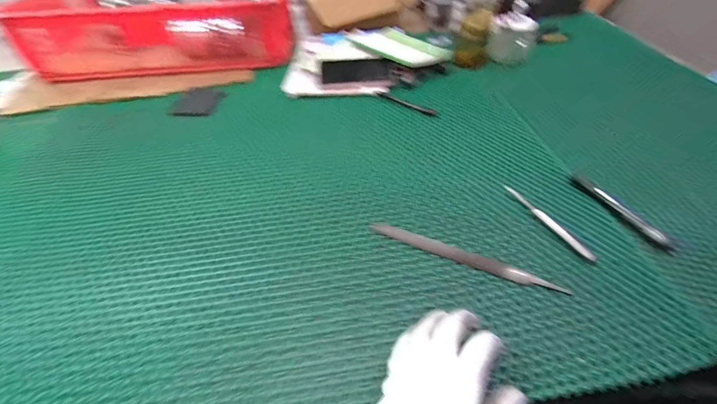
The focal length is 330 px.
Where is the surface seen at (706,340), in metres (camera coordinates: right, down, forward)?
(0.359, 0.143, 0.344)

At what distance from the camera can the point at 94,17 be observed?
713 mm

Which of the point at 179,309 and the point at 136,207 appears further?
the point at 136,207

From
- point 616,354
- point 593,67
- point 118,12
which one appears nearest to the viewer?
point 616,354

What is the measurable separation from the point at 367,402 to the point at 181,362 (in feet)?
0.647

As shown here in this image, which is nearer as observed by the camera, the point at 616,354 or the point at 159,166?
the point at 616,354

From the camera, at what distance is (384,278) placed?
16.01 inches

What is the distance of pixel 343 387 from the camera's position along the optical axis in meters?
0.324

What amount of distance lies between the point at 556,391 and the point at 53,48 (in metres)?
1.083

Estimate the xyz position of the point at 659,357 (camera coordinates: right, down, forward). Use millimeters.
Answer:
(300, 154, 332)

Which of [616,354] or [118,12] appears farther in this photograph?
[118,12]

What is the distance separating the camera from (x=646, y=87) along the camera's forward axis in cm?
90.4

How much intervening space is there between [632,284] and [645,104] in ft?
2.973

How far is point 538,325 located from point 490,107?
456 mm

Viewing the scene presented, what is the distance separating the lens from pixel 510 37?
738 mm

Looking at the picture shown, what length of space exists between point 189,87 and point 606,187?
1.017 metres

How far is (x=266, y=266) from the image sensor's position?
42.2cm

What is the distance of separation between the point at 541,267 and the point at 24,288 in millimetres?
639

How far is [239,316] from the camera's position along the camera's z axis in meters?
0.377

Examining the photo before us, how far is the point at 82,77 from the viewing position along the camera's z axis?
0.774m

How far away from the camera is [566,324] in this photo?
35.8cm

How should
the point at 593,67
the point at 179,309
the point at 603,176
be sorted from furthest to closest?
the point at 593,67 → the point at 603,176 → the point at 179,309

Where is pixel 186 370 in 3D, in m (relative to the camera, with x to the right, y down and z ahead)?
(-0.177, 0.173, 0.341)
